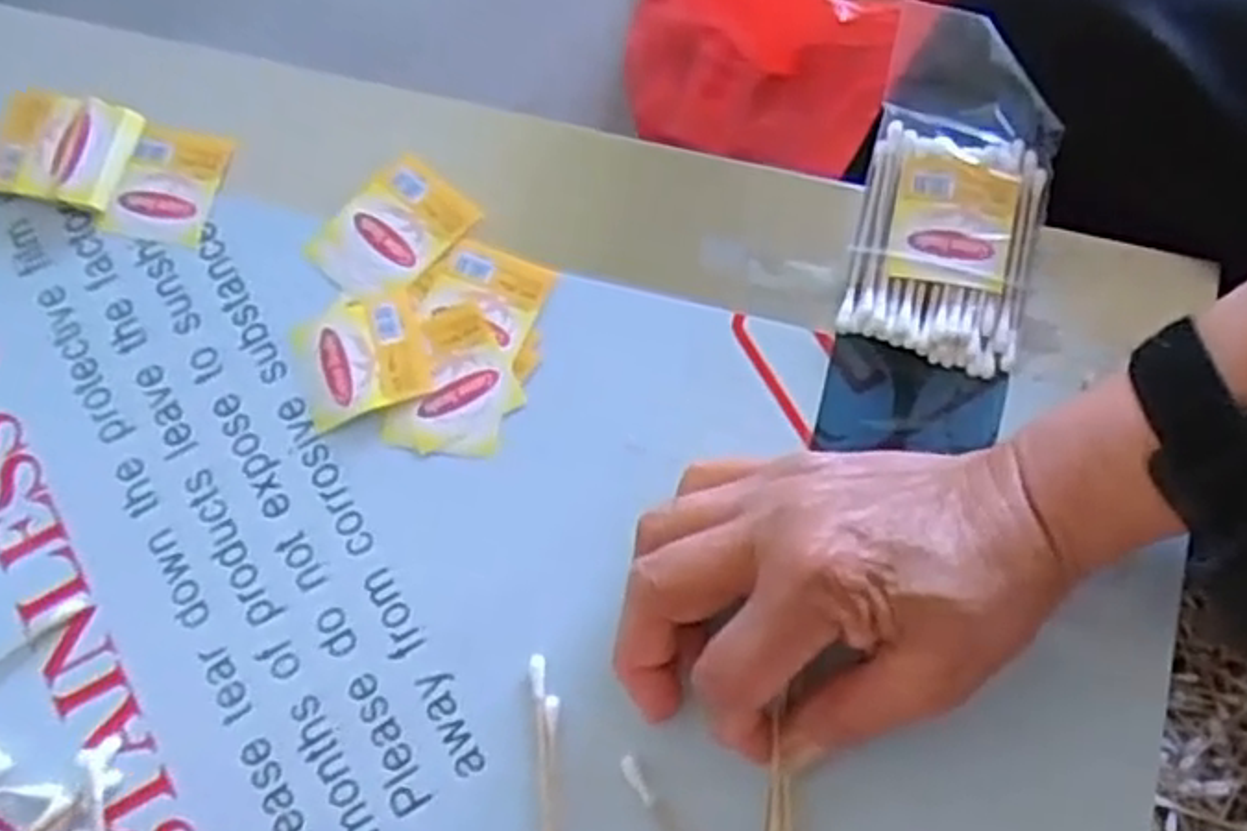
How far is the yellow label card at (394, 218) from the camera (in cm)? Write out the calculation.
Endpoints: (444, 178), (336, 288)
True size ≈ 5.4 cm
Size in pixels = √((444 - 336)² + (288 - 178)²) = 154 px
Focal length ≈ 1140 px
Distance = focal length × true size / size in pixels = 1140 × 5.4 / 154 = 40.0 cm
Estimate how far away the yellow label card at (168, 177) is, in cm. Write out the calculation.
Endpoints: (192, 132), (147, 240)
True size ≈ 4.2 cm
Size in pixels = √((192 - 147)² + (240 - 132)²) = 117 px
Distance = focal length × true size / size in pixels = 1140 × 4.2 / 117 = 40.9 cm
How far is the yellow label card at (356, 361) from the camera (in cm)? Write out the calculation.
Endpoints: (304, 388), (430, 346)
True size ≈ 4.5 cm
Size in pixels = √((430 - 304)² + (388 - 346)²) = 133 px
Distance = focal length × true size / size in pixels = 1140 × 4.5 / 133 = 38.6 cm
